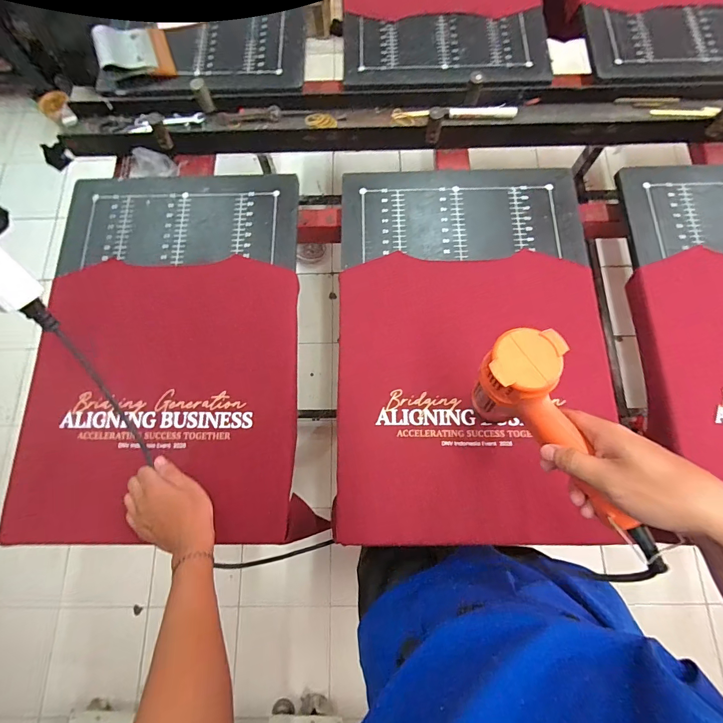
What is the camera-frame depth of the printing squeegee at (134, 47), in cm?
70.8
